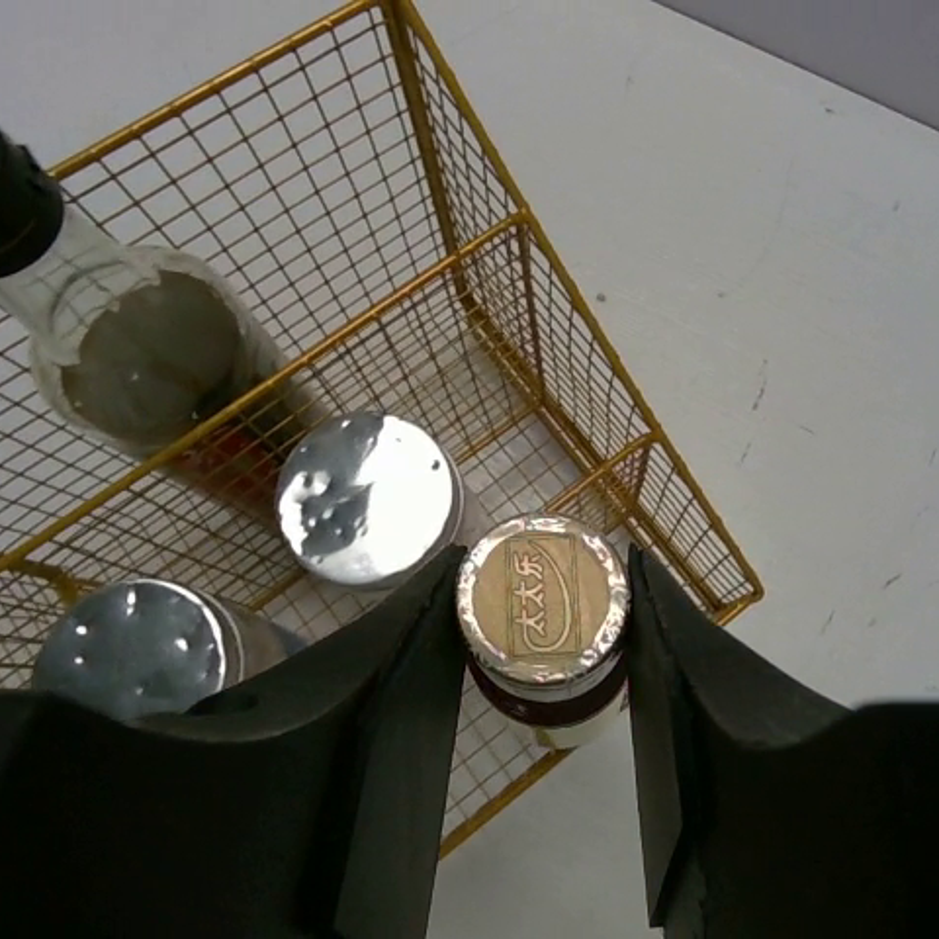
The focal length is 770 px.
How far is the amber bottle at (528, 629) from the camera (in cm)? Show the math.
Real size ~ 2.5 cm
Edge pixels: (460, 626), (624, 634)
Size in the image = sqrt((624 - 460)**2 + (634 - 626)**2) = 164 px
Depth = focal length * real size / size in the image = 770 * 2.5 / 164 = 11.7 cm
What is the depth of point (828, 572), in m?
0.425
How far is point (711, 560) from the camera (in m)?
0.418
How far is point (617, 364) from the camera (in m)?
0.271
